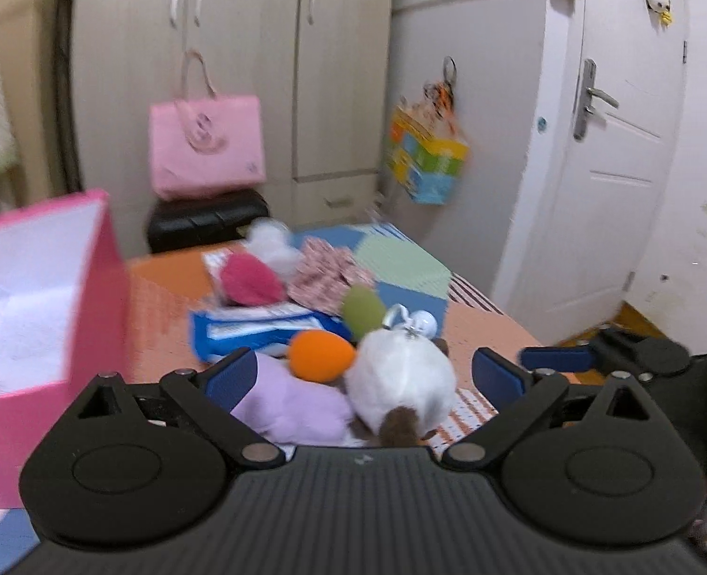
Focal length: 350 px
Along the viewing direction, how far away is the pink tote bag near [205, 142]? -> 831 mm or so.
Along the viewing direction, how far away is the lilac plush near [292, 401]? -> 214 mm or so.
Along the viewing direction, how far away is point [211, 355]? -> 243 mm or so.
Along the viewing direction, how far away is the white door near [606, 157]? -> 788 mm or so.
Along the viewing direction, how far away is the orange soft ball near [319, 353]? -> 243 mm or so.
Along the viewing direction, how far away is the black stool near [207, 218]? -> 852 mm or so.
